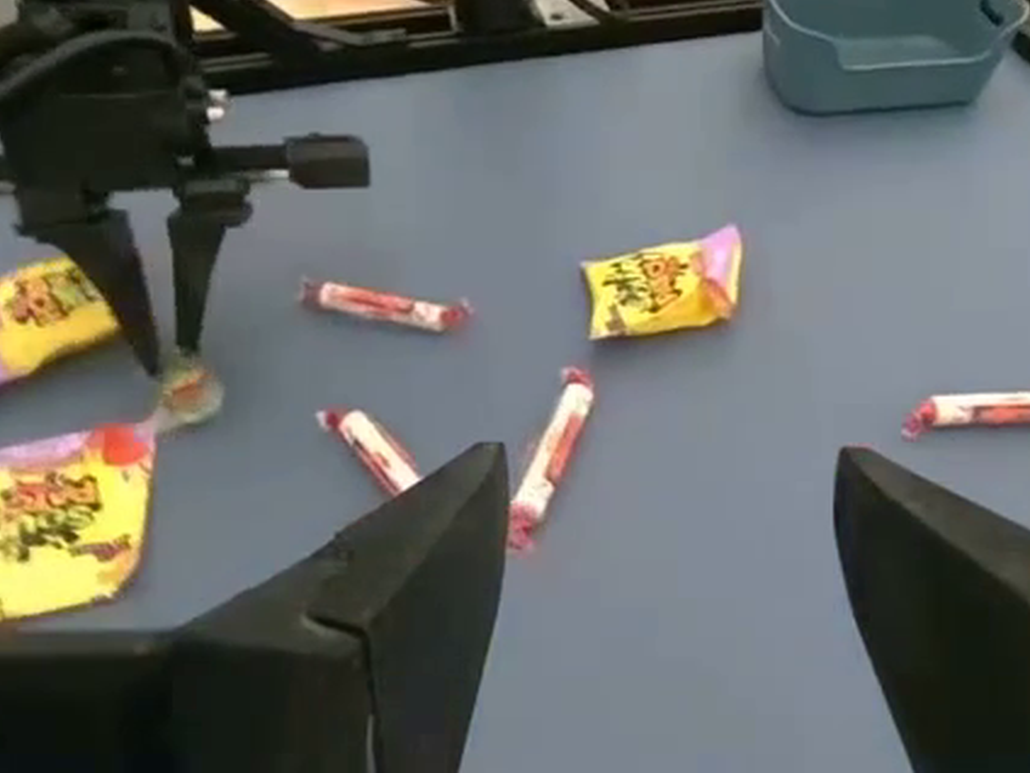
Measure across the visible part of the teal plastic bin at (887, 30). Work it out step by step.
Actual span ≈ 15.8 cm
Edge pixels: (764, 42), (1021, 23)
Apparent span = √((1021 - 764)² + (42 - 23)²) = 258 px
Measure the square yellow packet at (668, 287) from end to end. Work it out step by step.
Actual span ≈ 6.9 cm
Edge pixels: (594, 307), (739, 269)
Apparent span = √((739 - 594)² + (307 - 269)²) = 150 px
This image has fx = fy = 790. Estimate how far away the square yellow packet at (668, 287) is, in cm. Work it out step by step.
Depth = focal length × actual span / apparent span = 790 × 6.9 / 150 = 36.3 cm
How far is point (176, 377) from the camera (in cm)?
33.0
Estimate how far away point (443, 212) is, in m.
0.428
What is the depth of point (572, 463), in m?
0.309
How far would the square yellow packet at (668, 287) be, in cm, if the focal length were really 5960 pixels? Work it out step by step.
Depth = focal length × actual span / apparent span = 5960 × 6.9 / 150 = 274.2 cm
